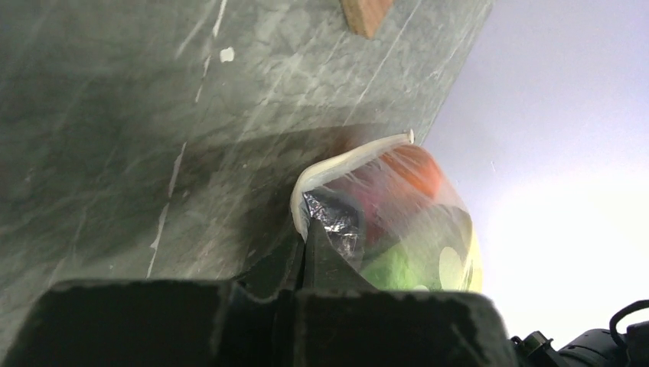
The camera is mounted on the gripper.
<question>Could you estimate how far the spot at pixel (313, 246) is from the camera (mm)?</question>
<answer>104</answer>
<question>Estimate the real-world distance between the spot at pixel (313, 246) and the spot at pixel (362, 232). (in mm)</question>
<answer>93</answer>
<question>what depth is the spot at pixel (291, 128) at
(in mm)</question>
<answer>193</answer>
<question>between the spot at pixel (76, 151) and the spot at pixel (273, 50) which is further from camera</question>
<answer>spot at pixel (273, 50)</answer>
